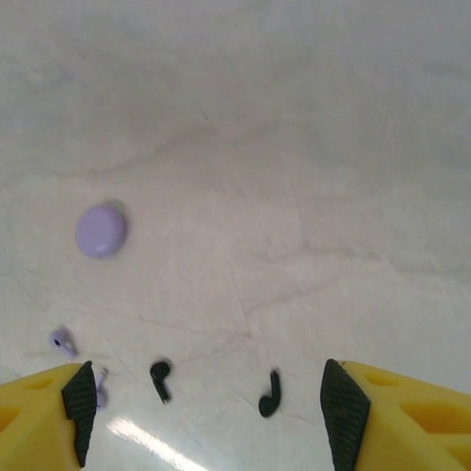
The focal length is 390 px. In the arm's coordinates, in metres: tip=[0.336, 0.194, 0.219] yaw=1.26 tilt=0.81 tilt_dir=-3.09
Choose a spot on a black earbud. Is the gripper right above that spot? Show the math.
Black earbud: at (268, 404)
Where the gripper would land: (307, 360)
Gap right in the image ~ -0.030 m
Gap up in the image ~ -0.032 m
Image right, in the arm's axes = (cos(yaw), sin(yaw)) = (cos(1.26), sin(1.26)) = (0.306, 0.952)
Image up, in the arm's axes = (-sin(yaw), cos(yaw)) = (-0.952, 0.306)
Move = gap right * image right + gap up * image up = -0.030 * (0.306, 0.952) + (-0.032) * (-0.952, 0.306) = (0.021, -0.038) m
Goal = tip + move = (0.336, 0.194) + (0.021, -0.038) = (0.357, 0.156) m
Distance to move = sqrt(0.021**2 + (-0.038)**2) = 0.043 m
Lined up (within 0.02 m)? 0.043 >= 0.02, so no
